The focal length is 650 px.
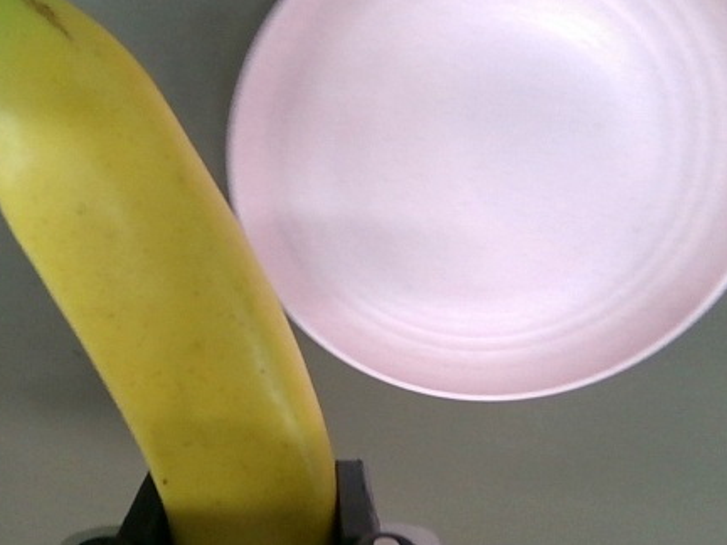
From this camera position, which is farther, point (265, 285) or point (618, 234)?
point (618, 234)

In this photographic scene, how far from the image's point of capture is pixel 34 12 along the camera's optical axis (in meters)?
0.098

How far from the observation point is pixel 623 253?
26.2 cm

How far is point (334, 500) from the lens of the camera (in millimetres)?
133

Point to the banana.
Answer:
[155,308]

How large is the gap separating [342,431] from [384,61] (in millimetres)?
180

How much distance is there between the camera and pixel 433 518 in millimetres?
345

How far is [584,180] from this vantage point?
0.832ft

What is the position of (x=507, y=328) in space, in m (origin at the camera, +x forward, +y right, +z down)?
(0.281, 0.060, 0.024)

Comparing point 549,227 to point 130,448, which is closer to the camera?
point 549,227

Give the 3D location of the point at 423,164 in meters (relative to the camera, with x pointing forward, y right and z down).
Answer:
(0.257, 0.023, -0.042)

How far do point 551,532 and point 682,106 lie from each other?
217 mm

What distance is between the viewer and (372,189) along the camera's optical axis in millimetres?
263

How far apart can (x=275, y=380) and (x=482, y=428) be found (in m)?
0.221

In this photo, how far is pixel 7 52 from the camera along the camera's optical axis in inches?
3.82

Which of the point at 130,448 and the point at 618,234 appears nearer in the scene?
the point at 618,234

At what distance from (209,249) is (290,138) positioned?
15.2 cm

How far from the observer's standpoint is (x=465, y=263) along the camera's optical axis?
0.892 ft
